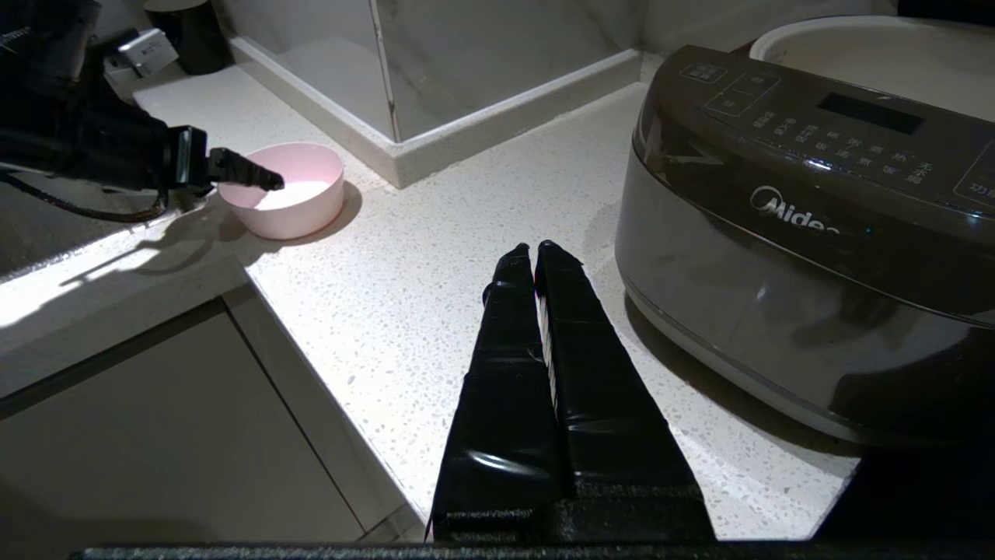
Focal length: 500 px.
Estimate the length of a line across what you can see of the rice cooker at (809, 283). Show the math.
Physical span ≈ 17.3 cm
Endpoints: (777, 408), (861, 87)
Apparent span = √((861 - 777)² + (408 - 87)²) = 332 px
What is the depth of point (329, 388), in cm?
35.9
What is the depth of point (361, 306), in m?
0.41
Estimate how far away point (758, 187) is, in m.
0.23
